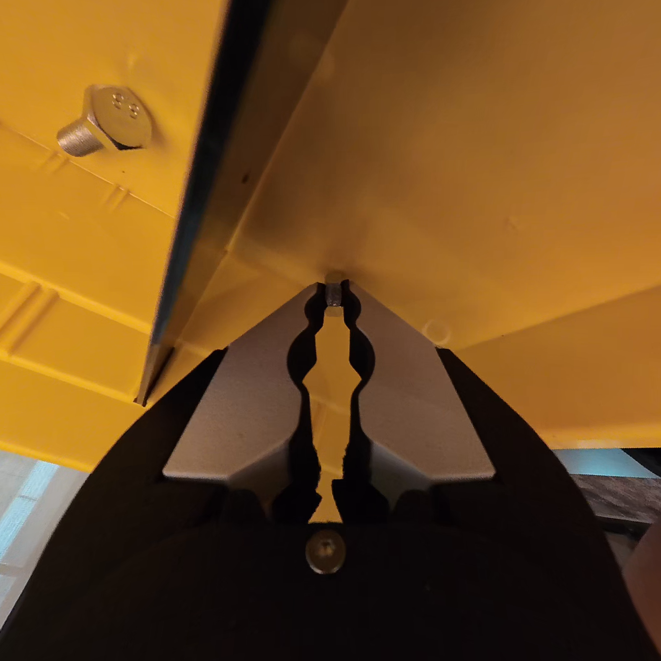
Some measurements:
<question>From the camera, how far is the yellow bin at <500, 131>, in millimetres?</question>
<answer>85</answer>
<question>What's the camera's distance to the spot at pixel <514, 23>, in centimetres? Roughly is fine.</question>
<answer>7</answer>
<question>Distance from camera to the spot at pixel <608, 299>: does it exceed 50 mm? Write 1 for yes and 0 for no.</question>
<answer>1</answer>
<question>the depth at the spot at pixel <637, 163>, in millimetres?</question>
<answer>83</answer>
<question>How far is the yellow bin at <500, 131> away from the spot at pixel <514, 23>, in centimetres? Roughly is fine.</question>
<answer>2</answer>
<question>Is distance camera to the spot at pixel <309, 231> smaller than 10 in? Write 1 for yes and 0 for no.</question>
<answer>1</answer>
